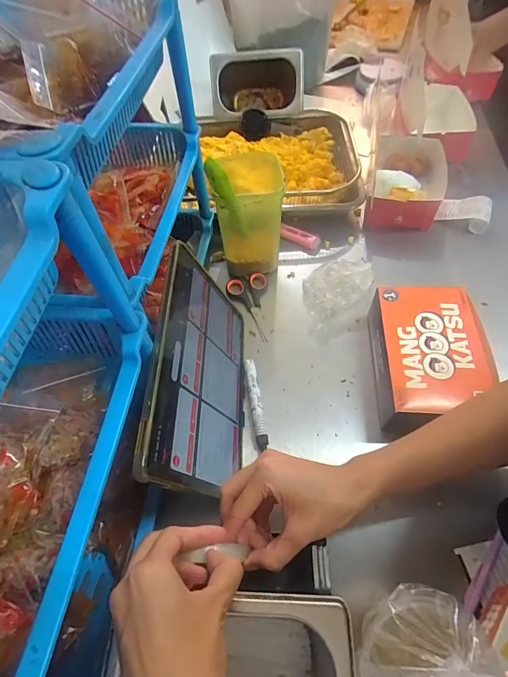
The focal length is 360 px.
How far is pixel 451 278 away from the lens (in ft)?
5.38

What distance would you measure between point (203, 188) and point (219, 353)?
0.26 metres

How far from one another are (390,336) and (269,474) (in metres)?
0.23

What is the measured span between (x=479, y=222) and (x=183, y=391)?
1.783 feet

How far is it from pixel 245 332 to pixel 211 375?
13.4cm

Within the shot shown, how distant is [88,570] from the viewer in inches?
14.43

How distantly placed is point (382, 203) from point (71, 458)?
1.784ft

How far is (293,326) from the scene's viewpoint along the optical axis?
0.52 meters

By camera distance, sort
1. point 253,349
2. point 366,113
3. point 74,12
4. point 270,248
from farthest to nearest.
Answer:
point 366,113
point 270,248
point 253,349
point 74,12

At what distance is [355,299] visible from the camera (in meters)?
0.51

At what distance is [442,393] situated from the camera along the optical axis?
383mm

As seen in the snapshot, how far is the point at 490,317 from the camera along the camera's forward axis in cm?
165.3

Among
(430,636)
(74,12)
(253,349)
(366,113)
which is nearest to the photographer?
(430,636)

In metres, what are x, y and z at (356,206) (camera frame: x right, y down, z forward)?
(0.180, -0.233, 0.629)

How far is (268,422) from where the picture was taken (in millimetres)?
435

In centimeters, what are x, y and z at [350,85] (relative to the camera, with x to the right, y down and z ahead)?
(23.5, -61.5, 86.9)

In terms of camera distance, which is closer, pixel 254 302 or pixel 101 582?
pixel 101 582

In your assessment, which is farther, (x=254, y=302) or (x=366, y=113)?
(x=366, y=113)

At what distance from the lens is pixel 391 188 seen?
576 millimetres

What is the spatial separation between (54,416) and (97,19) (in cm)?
37.4

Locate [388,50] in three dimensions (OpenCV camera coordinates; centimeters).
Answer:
(35.8, -77.1, 95.3)

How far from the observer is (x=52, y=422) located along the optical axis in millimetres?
291

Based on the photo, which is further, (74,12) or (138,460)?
(74,12)
